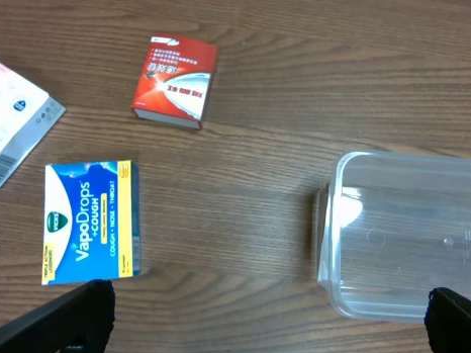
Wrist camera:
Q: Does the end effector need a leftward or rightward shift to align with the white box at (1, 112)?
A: Left
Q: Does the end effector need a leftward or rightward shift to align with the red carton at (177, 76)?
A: Left
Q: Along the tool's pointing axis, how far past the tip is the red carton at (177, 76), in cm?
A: 27.9 centimetres
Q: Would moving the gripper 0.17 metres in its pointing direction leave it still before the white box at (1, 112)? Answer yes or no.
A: Yes
